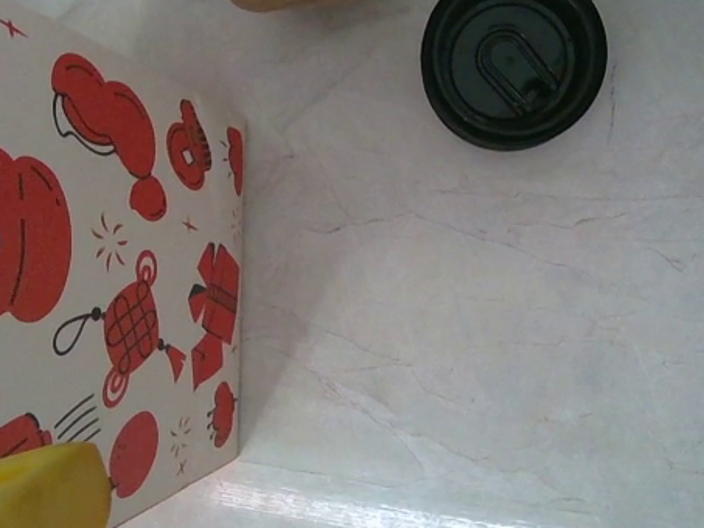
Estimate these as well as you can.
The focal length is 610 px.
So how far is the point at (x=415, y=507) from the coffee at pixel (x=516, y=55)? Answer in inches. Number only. 9.9
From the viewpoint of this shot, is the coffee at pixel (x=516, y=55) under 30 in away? Yes
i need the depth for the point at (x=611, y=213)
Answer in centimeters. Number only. 31.3
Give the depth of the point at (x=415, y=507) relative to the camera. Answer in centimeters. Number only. 34.1
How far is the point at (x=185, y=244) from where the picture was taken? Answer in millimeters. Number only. 300
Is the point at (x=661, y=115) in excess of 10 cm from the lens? Yes
